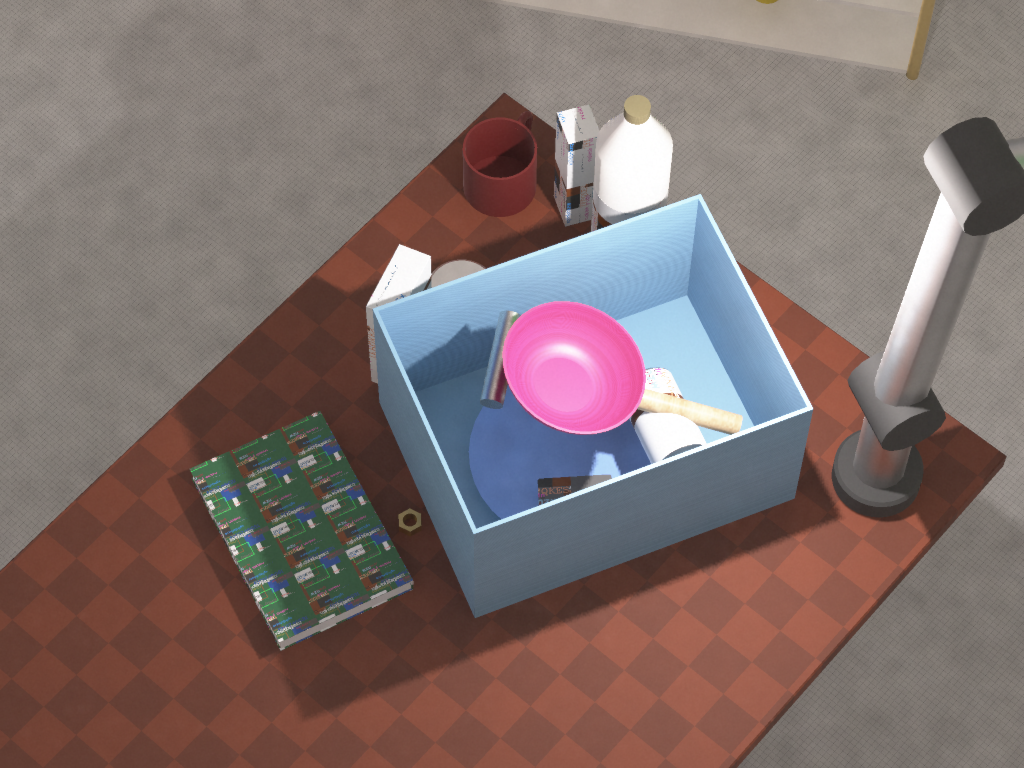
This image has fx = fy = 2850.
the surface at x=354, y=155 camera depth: 4.49m
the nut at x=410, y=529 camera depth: 3.27m
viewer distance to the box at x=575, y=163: 3.36m
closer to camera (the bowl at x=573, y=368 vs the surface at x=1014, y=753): the bowl at x=573, y=368
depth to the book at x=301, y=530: 3.26m
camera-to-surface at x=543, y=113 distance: 4.53m
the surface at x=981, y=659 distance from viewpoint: 4.09m
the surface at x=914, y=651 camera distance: 4.09m
